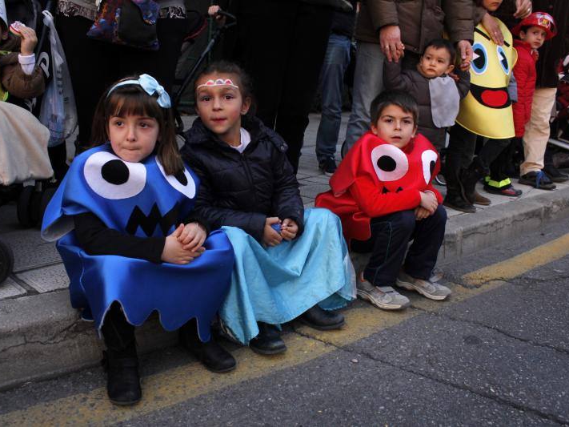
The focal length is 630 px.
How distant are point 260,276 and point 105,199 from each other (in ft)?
2.29

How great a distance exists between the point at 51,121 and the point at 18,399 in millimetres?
1506

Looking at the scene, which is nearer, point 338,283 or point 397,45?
point 338,283

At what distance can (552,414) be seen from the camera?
2.18 meters

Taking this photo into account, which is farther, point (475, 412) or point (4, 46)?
point (4, 46)

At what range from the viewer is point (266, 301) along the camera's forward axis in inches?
101

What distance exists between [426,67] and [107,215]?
7.45ft

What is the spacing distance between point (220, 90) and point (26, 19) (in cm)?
108

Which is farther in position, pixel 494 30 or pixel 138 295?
pixel 494 30

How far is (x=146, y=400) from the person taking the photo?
7.08 ft

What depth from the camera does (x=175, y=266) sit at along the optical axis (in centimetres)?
221

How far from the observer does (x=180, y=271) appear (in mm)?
2237

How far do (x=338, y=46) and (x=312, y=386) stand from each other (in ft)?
12.9

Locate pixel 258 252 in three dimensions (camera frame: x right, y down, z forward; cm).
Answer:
(-10, 16, 257)

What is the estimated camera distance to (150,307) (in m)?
2.18

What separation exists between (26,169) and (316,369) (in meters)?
1.42

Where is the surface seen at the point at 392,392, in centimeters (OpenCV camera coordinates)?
(39, 64, 227)

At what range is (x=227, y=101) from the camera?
9.12 feet

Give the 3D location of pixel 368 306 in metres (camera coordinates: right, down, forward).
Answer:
(0.41, 0.46, 3.11)

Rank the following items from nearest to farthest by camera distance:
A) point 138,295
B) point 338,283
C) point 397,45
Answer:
point 138,295
point 338,283
point 397,45

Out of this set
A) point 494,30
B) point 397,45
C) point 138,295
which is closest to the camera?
point 138,295

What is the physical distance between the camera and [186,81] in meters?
3.65

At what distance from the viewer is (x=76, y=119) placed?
128 inches
